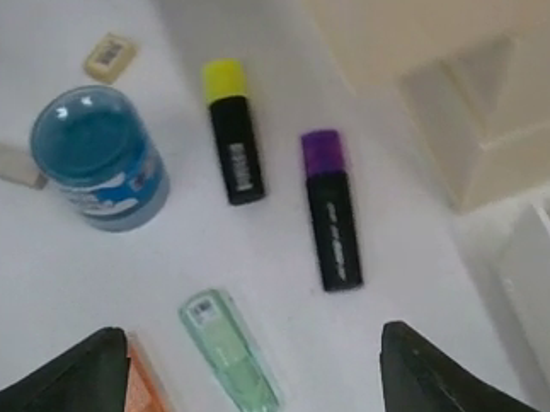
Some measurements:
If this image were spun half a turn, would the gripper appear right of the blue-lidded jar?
No
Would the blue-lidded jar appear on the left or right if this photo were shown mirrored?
Right
